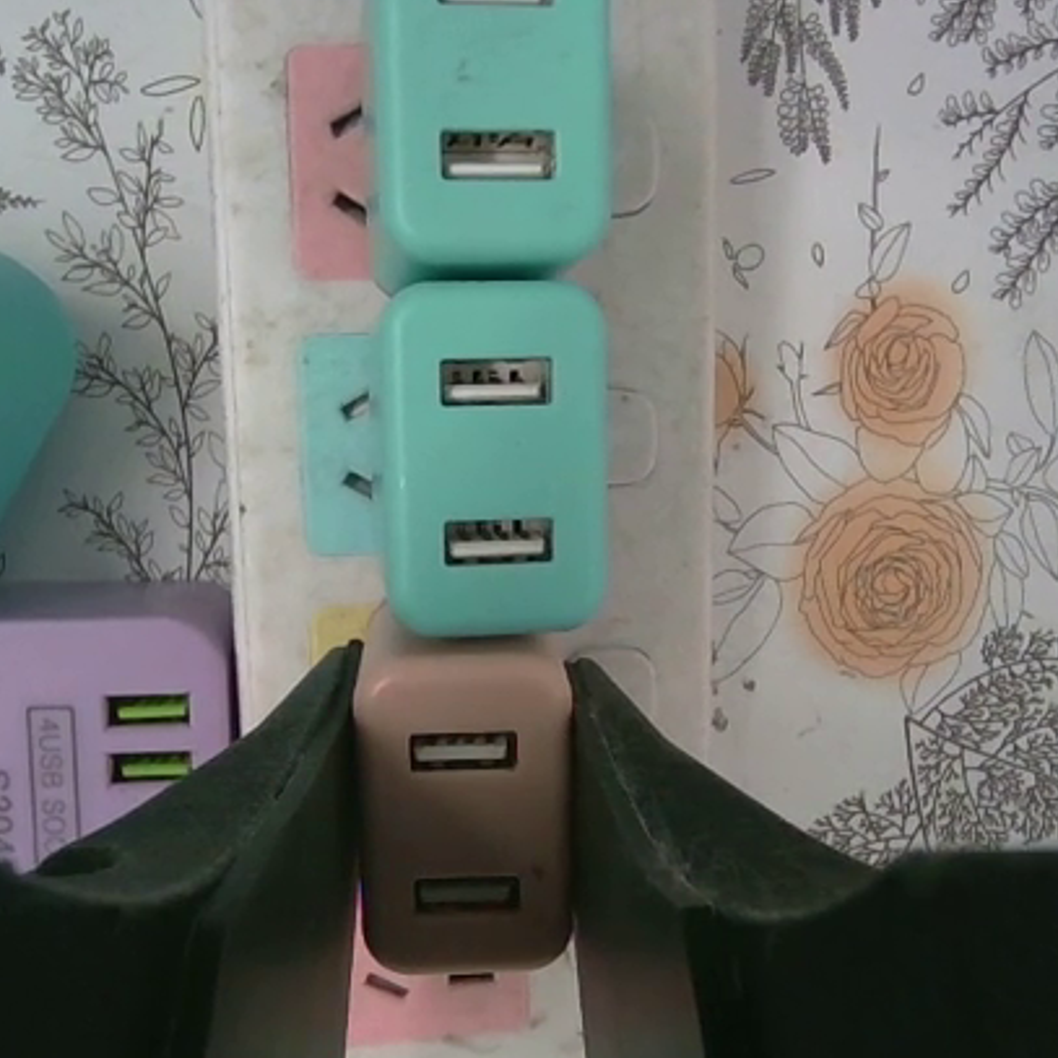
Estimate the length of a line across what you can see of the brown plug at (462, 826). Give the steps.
True span: about 3.8 cm
Opposite edges: (462, 648), (462, 970)
Span in pixels = 970 - 648 = 322 px
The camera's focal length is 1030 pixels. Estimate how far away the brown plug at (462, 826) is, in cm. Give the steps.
Distance from the camera = focal length * true span / span in pixels = 1030 * 3.8 / 322 = 12.2 cm
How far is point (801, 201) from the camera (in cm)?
19.1
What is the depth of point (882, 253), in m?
0.195
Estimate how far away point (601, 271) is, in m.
0.158
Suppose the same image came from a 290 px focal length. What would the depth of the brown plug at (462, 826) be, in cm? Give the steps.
Distance from the camera = focal length * true span / span in pixels = 290 * 3.8 / 322 = 3.4 cm
